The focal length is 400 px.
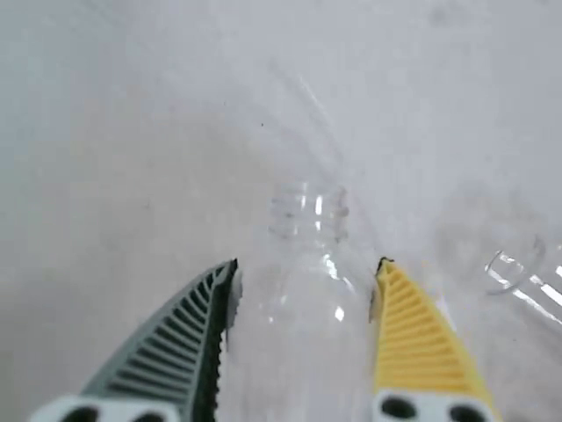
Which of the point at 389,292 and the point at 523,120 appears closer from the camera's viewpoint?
the point at 389,292

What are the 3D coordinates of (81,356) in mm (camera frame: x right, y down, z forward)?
(-83, 59, 164)

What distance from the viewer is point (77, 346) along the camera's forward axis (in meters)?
0.16

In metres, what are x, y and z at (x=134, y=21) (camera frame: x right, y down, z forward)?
(-0.072, -0.092, 0.194)

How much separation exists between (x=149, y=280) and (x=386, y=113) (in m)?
0.14

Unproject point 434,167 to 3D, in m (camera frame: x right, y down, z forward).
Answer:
(0.072, -0.021, 0.189)

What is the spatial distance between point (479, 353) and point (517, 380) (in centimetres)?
2.0

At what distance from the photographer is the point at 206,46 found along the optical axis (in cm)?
19.4

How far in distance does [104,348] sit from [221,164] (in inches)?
3.64

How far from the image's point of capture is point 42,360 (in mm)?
162

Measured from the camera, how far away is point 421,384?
0.279ft

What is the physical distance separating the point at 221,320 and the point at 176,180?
91 millimetres

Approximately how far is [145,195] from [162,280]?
3.9cm

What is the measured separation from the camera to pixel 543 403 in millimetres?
171

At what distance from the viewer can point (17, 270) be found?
0.554 ft

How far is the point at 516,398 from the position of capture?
17.1cm

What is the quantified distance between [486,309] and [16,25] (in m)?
0.26

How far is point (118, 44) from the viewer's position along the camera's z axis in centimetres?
19.1

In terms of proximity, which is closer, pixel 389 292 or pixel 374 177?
pixel 389 292

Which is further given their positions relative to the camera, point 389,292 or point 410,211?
point 410,211

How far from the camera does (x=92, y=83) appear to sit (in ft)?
0.61
